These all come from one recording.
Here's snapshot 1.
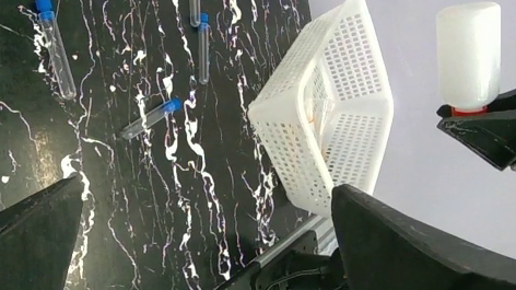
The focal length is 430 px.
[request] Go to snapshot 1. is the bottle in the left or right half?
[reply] Right
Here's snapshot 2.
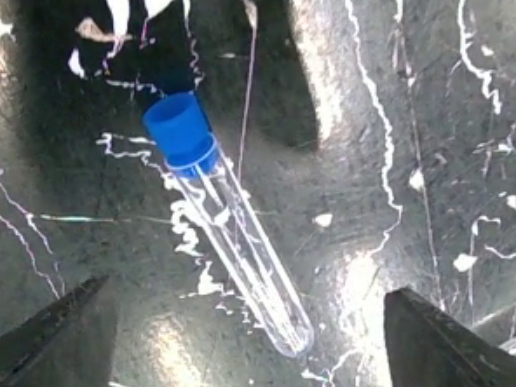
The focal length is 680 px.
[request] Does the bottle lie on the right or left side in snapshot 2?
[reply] Left
